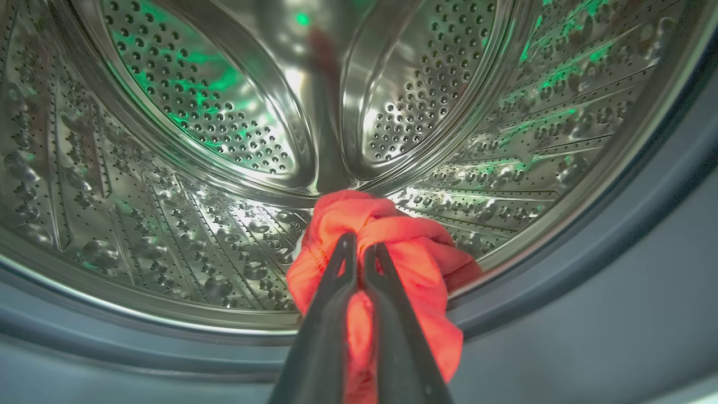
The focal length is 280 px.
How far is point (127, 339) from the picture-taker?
0.525 ft

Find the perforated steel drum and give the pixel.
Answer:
(196, 123)

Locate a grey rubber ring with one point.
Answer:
(617, 269)

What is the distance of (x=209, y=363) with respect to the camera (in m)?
0.170

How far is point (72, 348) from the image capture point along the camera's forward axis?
5.46 inches

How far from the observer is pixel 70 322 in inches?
5.70

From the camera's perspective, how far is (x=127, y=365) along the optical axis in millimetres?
152

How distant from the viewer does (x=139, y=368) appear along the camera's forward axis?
15.4 cm

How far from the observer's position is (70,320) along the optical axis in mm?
145

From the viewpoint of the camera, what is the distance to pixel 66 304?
14.7 centimetres
